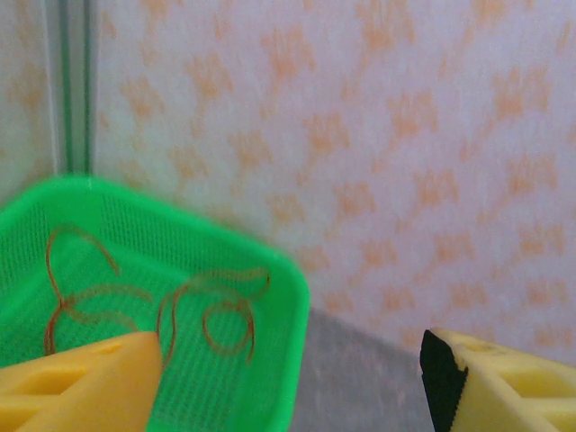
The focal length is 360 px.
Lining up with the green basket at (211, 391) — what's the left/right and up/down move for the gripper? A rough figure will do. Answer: To aim the arm at the green basket, jog it 94 mm to the left and 310 mm down.
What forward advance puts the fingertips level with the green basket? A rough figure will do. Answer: Along where the gripper points, the separation between its tips and the green basket is 225 mm.
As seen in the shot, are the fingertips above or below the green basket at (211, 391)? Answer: In the shot, the fingertips are above the green basket at (211, 391).
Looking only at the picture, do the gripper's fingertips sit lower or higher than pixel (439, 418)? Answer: The gripper's fingertips are higher in the picture.
